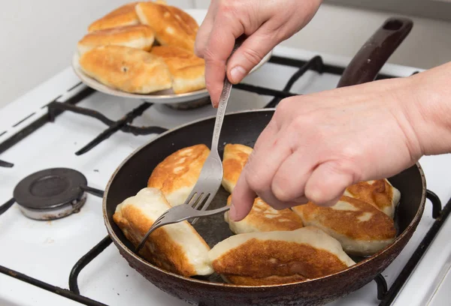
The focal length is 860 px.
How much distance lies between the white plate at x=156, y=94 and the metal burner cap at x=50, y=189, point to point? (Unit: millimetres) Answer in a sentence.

I get 156 millimeters.

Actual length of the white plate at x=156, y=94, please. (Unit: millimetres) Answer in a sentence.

I'd guess 192 millimeters.

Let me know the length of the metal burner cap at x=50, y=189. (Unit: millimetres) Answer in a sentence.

It's 70 millimeters long.

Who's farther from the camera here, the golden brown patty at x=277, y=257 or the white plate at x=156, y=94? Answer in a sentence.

The more distant is the white plate.

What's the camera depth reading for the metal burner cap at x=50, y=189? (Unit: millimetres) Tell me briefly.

Approximately 820 millimeters.

